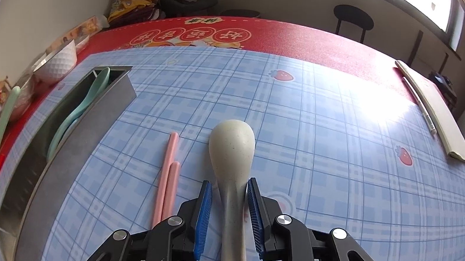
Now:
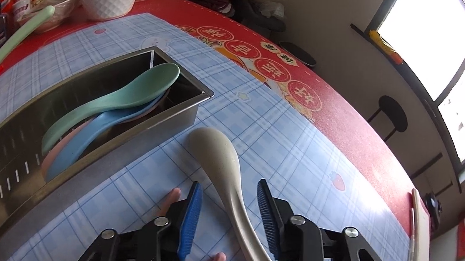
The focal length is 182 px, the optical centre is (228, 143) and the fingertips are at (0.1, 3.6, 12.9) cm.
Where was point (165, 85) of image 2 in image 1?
[104, 79]
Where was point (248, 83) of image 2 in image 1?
[175, 52]
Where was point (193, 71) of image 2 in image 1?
[132, 68]
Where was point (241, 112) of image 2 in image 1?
[171, 71]
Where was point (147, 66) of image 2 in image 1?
[95, 81]
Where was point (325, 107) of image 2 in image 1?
[256, 34]
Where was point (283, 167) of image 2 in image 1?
[215, 86]
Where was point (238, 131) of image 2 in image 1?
[170, 83]
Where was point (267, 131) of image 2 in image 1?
[195, 72]
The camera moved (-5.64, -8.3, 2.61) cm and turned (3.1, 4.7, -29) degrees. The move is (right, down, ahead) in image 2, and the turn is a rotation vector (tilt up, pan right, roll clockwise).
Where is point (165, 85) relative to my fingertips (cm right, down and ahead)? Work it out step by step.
Match in image 1: (104, 79)
Lens distortion: too large to triangulate
Depth by eye ~ 13.6 cm
Right of the camera ~ -5.1 cm
Down from the camera ~ -4.8 cm
Offset = (right, down, depth) - fingertips = (-5.1, -4.8, 13.6) - (0.1, 3.6, 12.9) = (-5.2, -8.4, 0.7) cm
Between the fingers? no
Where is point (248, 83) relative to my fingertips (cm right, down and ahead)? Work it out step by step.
Match in image 1: (175, 52)
Lens distortion: noticeable, but triangulation still works here
Without the rotation = (175, 52) rotated by (-3.1, -4.7, 29) degrees = (209, 45)
Disparity in x = 209 - 248 = -39 px
Pixels from centre = 209 - 228 = -19 px
Depth = (focal length * move right - pixels from centre * move ahead) / disparity = (182 * (-5.64) - (-19) * 2.61) / (-39) = (-1026.48 - (-49.59)) / (-39) = -976.89 / (-39) = 25.0 cm
Right of the camera ~ 2.8 cm
Down from the camera ~ -8.6 cm
Offset = (right, down, depth) - fingertips = (2.8, -8.6, 25.0) - (0.1, 3.6, 12.9) = (2.7, -12.2, 12.1) cm
Between the fingers? no
